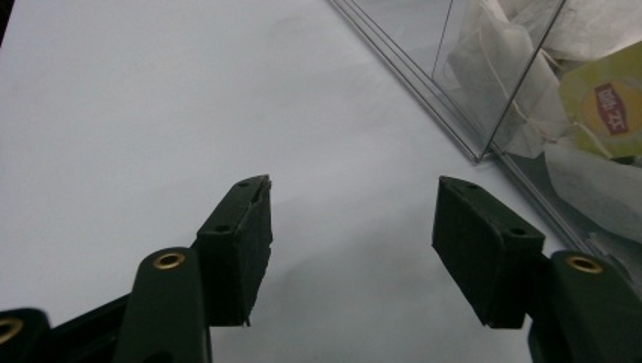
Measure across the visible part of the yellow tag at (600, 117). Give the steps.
Real size ≈ 2.7 cm
Opposite edges: (600, 59), (600, 153)
Apparent size = 153 − 59 = 94 px
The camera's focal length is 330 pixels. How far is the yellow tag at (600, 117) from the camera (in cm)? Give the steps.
Distance = focal length × real size ÷ apparent size = 330 × 2.7 ÷ 94 = 9.5 cm
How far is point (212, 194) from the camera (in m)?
0.141
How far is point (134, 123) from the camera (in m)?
0.170
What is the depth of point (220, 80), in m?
0.189
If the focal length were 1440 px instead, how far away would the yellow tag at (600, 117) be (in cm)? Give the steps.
Distance = focal length × real size ÷ apparent size = 1440 × 2.7 ÷ 94 = 41.4 cm
